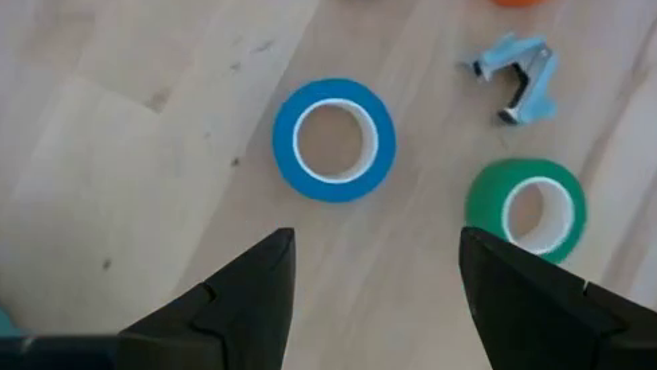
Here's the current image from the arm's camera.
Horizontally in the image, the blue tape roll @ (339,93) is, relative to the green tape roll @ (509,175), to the left.
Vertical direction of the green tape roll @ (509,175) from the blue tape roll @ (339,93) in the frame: down
